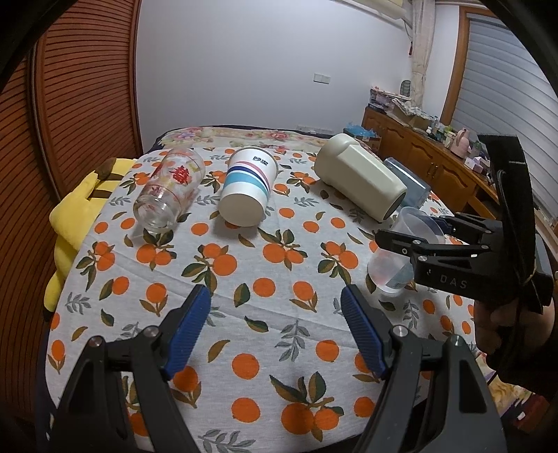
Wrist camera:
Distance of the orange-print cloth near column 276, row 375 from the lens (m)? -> 0.135 m.
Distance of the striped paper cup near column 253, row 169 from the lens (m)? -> 0.235 m.
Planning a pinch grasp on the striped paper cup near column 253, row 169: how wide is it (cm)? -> 5.2 cm.
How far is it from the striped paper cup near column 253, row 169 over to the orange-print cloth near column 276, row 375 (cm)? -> 20.7 cm.
